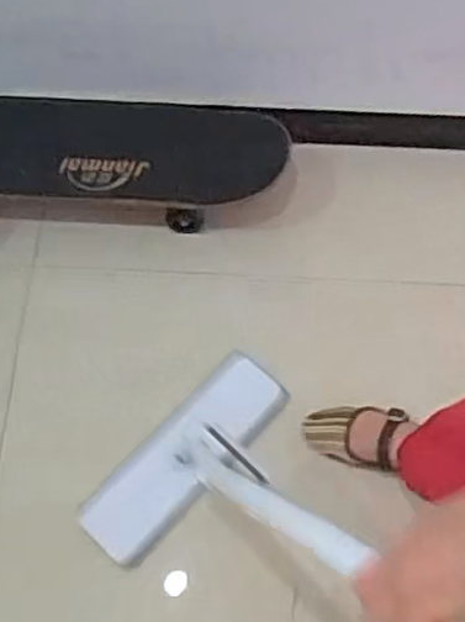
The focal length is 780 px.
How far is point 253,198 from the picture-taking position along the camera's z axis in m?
1.321

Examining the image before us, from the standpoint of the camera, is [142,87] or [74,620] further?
[142,87]

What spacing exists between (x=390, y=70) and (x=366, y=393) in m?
0.516

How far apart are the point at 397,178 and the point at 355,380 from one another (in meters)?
0.401

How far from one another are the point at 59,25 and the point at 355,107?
511 millimetres

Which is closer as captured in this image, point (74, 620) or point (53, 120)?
point (74, 620)

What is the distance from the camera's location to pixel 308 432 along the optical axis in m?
1.192

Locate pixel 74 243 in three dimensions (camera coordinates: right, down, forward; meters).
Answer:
(-0.264, -0.114, 1.302)

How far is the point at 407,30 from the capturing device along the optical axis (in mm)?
1129

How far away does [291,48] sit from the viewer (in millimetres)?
1189

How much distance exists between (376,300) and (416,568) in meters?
0.898

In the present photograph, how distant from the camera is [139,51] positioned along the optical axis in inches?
47.34

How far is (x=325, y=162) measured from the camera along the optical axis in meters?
1.383

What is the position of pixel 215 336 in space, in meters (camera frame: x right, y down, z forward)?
(-0.027, 0.040, 1.252)

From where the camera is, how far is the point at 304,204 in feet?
4.436

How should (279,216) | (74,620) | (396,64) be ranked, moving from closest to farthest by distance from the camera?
(74,620) < (396,64) < (279,216)

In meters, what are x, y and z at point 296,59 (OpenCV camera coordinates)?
(0.102, -0.399, 1.214)

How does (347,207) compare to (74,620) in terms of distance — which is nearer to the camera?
(74,620)

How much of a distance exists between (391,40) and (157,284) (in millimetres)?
535

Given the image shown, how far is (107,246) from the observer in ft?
4.305

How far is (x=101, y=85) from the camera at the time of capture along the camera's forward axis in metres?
1.291

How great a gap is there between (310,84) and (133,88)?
0.295m

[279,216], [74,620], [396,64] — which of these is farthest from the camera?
[279,216]
